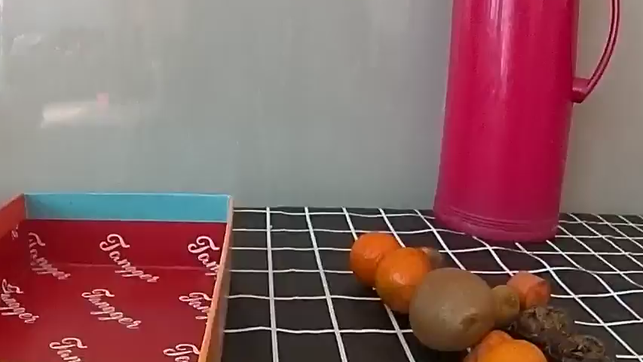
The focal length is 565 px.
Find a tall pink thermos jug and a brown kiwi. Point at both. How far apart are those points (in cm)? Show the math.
Tall pink thermos jug: at (516, 59), depth ≈ 46.7 cm
Brown kiwi: at (452, 309), depth ≈ 29.5 cm
Difference in the image plane ≈ 24.1 cm
Depth difference = 46.7 - 29.5 = 17.2 cm
Distance = sqrt(difference in the image plane^2 + depth difference^2) = sqrt(24.1^2 + 17.2^2) = 29.6 cm
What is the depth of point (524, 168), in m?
0.50
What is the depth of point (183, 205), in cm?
40.7
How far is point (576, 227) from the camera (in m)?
0.57
